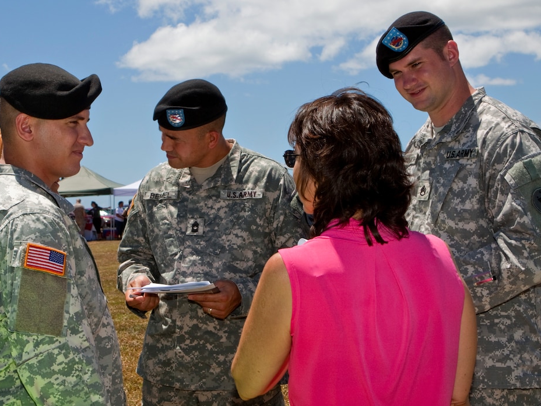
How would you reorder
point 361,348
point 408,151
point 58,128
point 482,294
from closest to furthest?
point 361,348 < point 58,128 < point 482,294 < point 408,151

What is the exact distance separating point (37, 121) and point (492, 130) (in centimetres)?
189

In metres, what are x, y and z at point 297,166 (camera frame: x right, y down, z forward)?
(0.08, -0.11, 1.88)

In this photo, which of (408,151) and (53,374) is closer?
(53,374)

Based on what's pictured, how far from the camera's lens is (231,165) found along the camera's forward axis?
3517mm

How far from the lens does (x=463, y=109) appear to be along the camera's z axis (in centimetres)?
290

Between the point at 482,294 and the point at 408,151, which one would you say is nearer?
the point at 482,294

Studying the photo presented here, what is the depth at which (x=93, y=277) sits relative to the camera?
85.5 inches

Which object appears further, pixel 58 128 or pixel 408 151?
pixel 408 151

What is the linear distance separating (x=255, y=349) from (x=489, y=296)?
1.26 metres

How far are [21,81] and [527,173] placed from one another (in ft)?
6.54

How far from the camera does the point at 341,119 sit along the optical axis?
180 centimetres

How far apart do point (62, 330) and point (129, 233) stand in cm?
180

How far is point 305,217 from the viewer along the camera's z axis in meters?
3.47

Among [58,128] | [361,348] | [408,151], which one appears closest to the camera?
[361,348]

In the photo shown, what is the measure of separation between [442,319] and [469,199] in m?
1.11

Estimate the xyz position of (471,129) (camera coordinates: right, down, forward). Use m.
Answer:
(0.91, -0.34, 2.82)

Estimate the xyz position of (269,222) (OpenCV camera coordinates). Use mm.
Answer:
(-8, 109, 3423)

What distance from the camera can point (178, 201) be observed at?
3493 millimetres

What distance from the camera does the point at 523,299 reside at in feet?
8.84

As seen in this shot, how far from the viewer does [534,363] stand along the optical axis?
2.63m

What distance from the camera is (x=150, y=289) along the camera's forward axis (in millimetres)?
2791

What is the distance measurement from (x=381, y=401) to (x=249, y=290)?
1.57m
